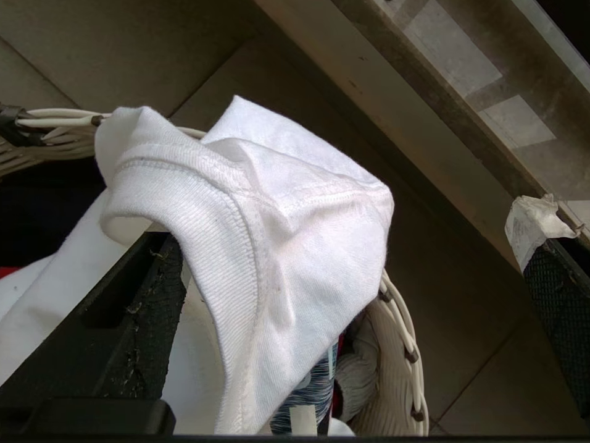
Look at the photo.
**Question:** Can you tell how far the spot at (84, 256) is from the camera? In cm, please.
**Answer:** 17.4 centimeters

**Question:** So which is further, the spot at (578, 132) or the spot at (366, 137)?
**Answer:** the spot at (366, 137)

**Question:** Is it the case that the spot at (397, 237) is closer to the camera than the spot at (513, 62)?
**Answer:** no

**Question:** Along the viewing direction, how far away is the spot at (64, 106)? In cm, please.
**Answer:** 53.6 centimeters

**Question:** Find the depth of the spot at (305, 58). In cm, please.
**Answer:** 50.6 centimeters

